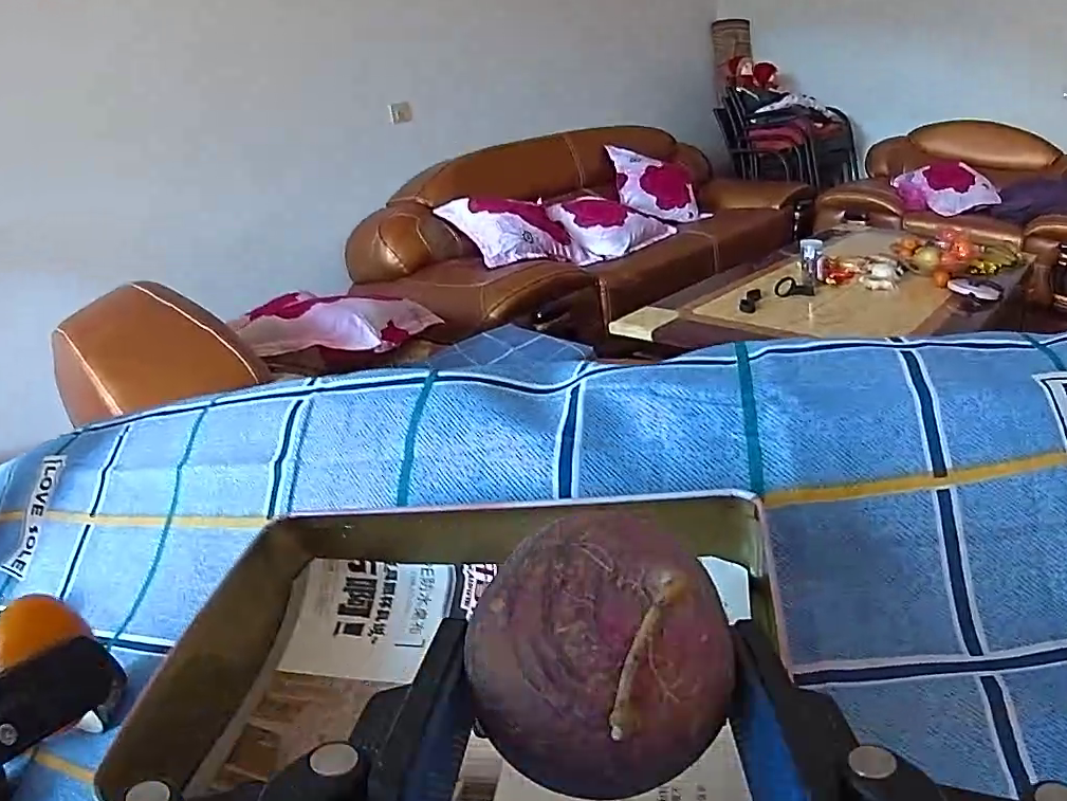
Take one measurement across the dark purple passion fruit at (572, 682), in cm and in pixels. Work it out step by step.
Real span ≈ 4.3 cm
Edges: (498, 749), (703, 566)
Span in the image = √((703 − 498)² + (749 − 566)²) = 275 px
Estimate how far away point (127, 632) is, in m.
0.265
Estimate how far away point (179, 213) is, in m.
1.833
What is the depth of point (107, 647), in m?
0.256
